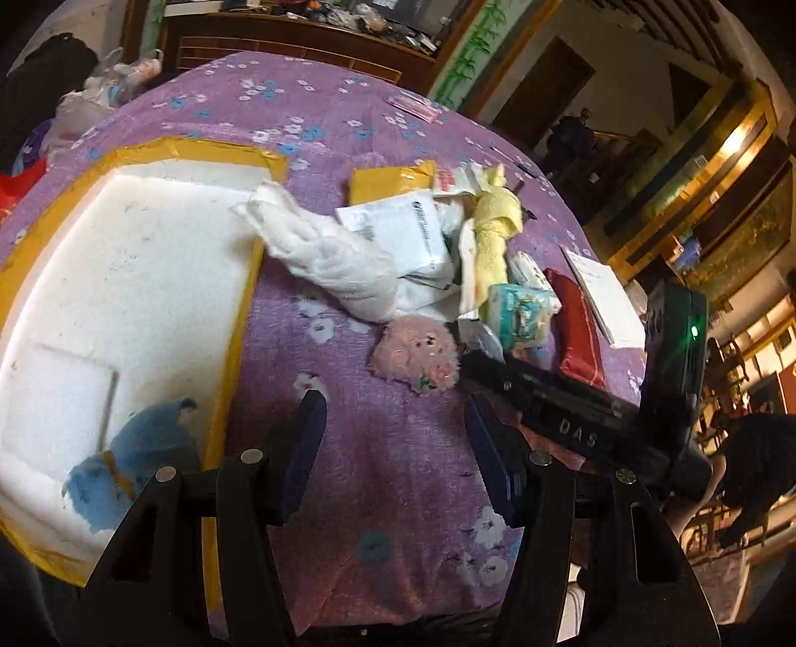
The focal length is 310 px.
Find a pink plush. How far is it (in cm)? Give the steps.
Position in the image: (416, 355)
Endpoints: (380, 337), (458, 372)
Size in pixels = sqrt((458 - 380)^2 + (372 - 337)^2) = 85 px
True size: about 5.4 cm
Distance = focal length * true size / size in pixels = 310 * 5.4 / 85 = 19.7 cm
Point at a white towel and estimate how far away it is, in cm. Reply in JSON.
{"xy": [329, 259], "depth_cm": 16.3}
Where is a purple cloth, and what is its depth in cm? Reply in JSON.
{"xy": [398, 478], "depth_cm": 15.7}
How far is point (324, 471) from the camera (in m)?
0.142
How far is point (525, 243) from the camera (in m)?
0.382
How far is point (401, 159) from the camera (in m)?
0.359
